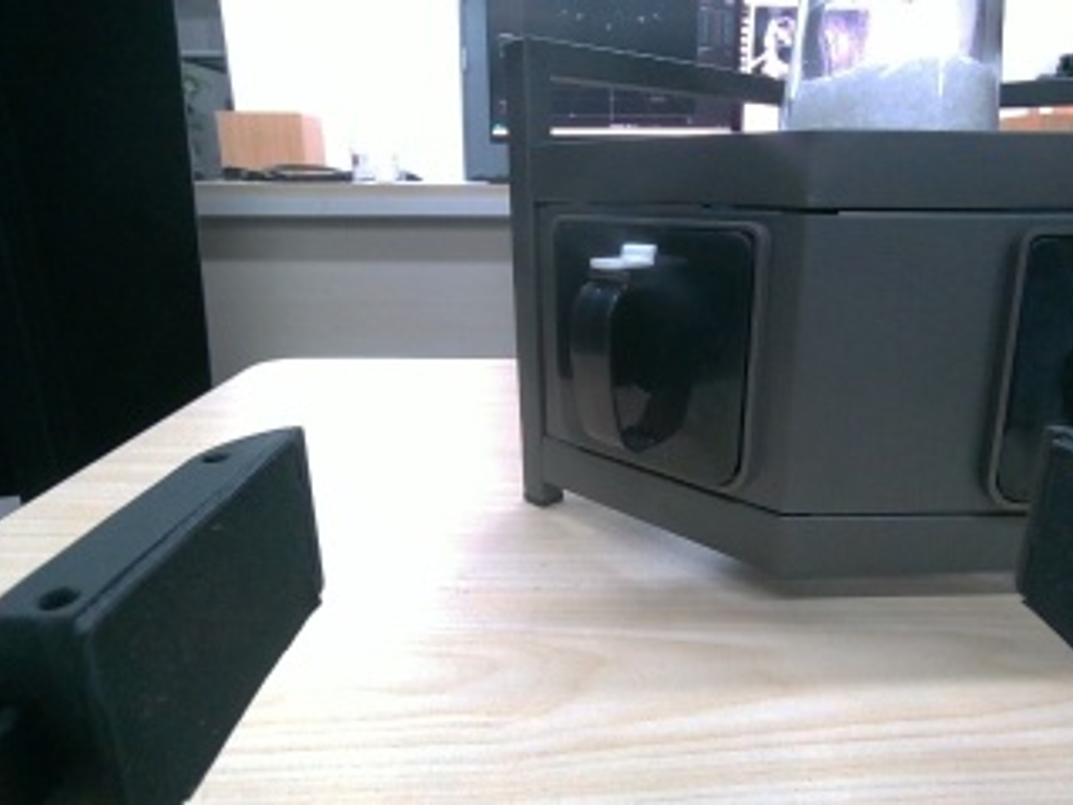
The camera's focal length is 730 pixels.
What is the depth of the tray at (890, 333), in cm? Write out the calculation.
Physical size: about 13.3 cm
Edges: (868, 581), (921, 132)
Size in pixels = sqrt((921 - 868)^2 + (581 - 132)^2) = 452 px
Depth = focal length * physical size / size in pixels = 730 * 13.3 / 452 = 21.5 cm
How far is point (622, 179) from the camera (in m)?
0.236
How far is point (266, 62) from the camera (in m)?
4.189
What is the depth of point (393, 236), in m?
1.580
